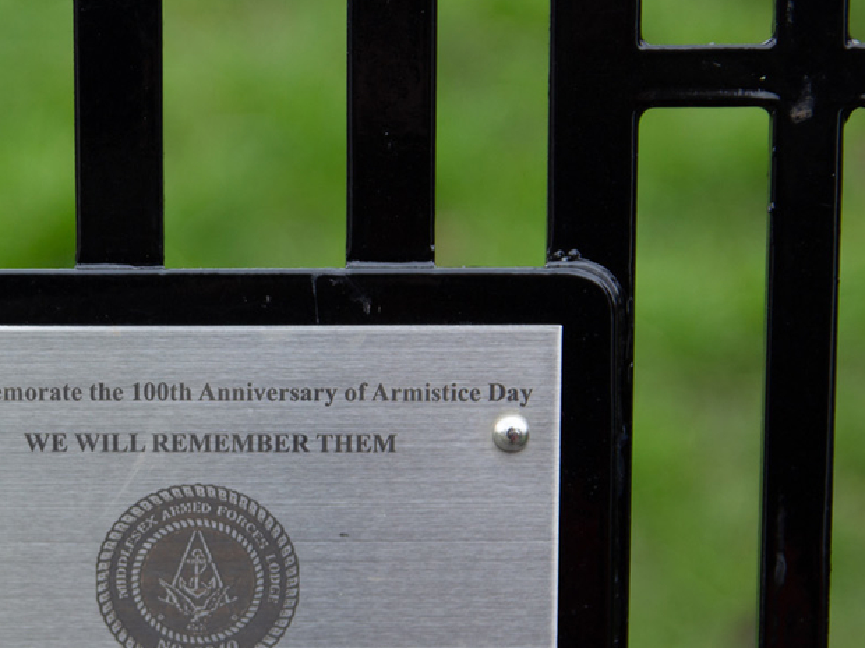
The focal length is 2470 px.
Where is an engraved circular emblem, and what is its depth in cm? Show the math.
Position in the image: (197, 580)
Endpoints: (98, 570), (299, 591)
Apparent size = sqrt((299 - 98)^2 + (591 - 570)^2) = 202 px
Actual size ≈ 4.4 cm
Distance from the camera = focal length * actual size / apparent size = 2470 * 4.4 / 202 = 53.8 cm
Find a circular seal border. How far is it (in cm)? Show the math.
Position in the image: (138, 553)
Endpoints: (98, 580), (299, 577)
Apparent size = sqrt((299 - 98)^2 + (580 - 577)^2) = 201 px
Actual size ≈ 4.3 cm
Distance from the camera = focal length * actual size / apparent size = 2470 * 4.3 / 201 = 52.8 cm
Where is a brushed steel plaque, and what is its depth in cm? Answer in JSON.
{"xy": [207, 552], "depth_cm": 53.3}
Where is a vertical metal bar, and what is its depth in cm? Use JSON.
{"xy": [795, 552], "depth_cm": 54.9}
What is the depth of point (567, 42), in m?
0.534
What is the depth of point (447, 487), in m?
0.533
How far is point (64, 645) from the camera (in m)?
0.538
